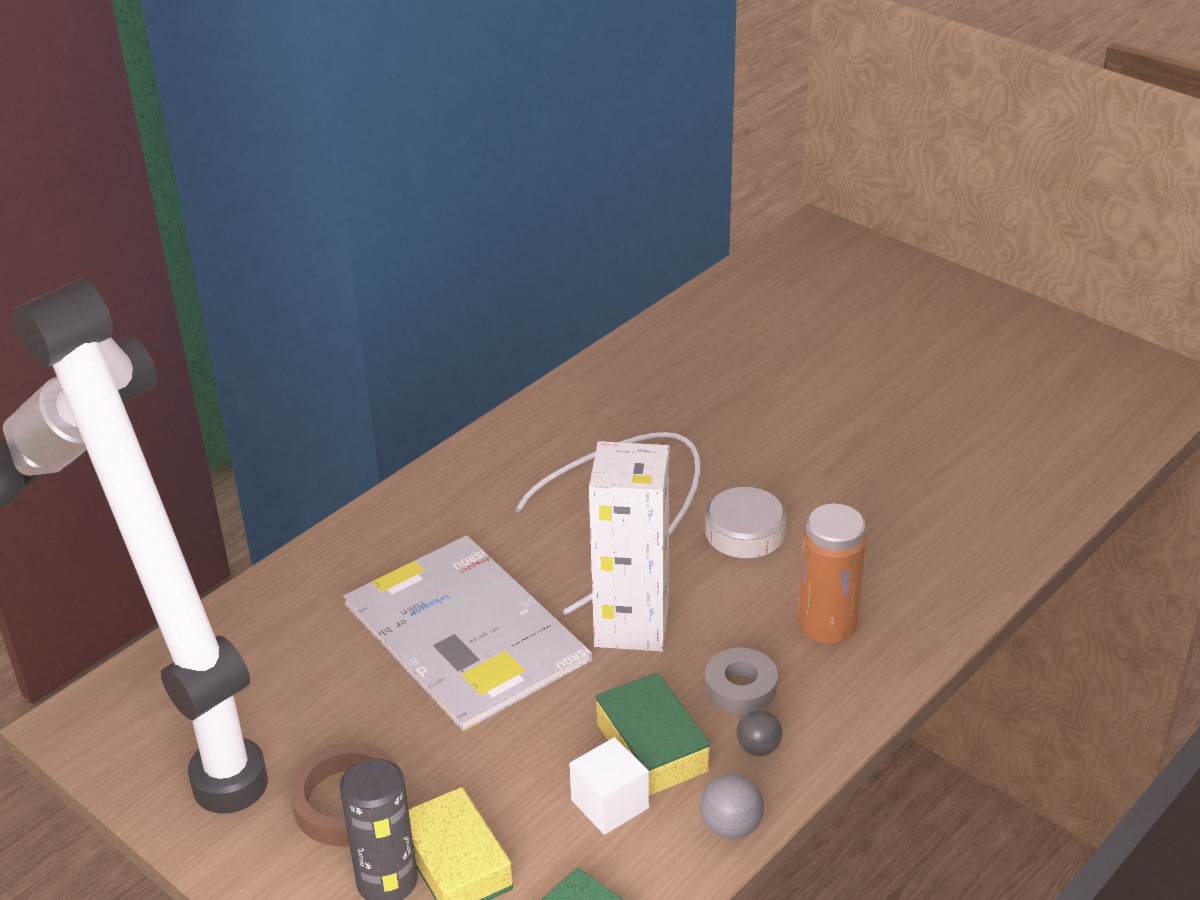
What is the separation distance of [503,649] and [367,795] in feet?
1.07

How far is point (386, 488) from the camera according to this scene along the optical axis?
1933mm

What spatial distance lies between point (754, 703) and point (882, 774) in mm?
1179

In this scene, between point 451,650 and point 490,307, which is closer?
point 451,650

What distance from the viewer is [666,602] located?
5.703 ft

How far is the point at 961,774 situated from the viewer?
9.029ft

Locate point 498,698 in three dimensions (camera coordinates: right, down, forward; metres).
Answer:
(-0.097, 0.238, 1.663)

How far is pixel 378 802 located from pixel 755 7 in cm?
398.4

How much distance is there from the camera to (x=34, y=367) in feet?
8.62

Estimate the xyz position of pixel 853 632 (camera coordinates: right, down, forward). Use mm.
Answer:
(252, 181, 1726)

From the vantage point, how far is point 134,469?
1409mm

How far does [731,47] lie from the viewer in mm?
2936

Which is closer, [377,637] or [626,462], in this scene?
[626,462]

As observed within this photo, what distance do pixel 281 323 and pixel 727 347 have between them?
844 mm

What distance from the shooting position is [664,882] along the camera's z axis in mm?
1504

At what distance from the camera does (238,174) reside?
2545 millimetres

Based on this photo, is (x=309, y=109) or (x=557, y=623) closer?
(x=557, y=623)
